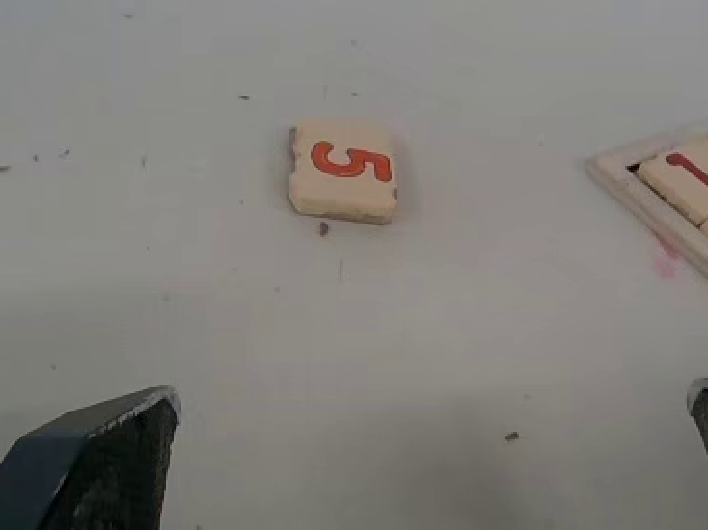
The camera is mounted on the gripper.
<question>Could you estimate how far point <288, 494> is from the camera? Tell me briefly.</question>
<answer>From where the picture was taken, point <288, 494> is about 5.3 in away.</answer>
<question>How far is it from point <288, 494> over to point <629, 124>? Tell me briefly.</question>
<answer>The estimated distance from point <629, 124> to point <288, 494> is 7.1 in.</answer>
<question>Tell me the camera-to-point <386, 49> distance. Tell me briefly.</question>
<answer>Relative to the camera, point <386, 49> sits at a depth of 9.8 in.</answer>
